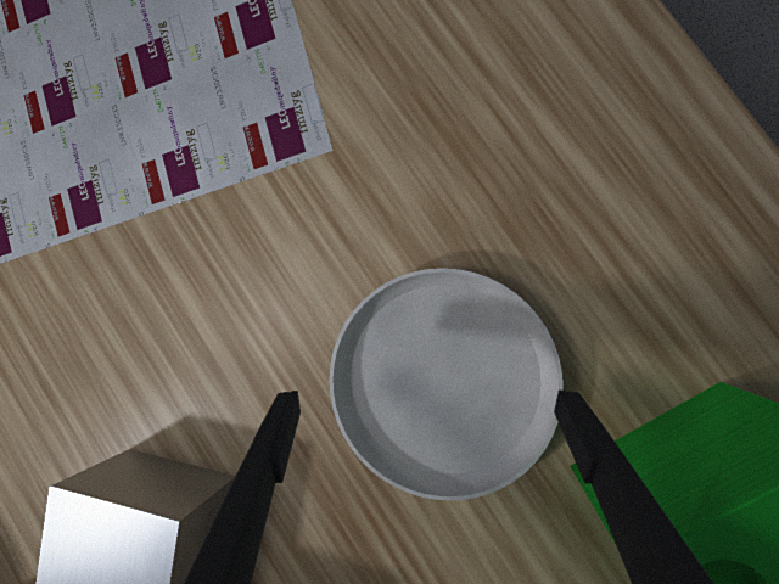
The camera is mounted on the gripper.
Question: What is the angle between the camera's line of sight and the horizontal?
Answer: 80 degrees.

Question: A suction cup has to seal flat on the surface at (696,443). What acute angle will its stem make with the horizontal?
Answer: 0 degrees.

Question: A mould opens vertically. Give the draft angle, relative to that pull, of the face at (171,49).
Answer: 90 degrees.

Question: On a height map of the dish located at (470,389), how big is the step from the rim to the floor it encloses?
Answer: 0.4 inches.

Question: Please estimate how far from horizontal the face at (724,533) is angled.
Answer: 0 degrees.

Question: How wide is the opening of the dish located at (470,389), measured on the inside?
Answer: 3.6 inches.

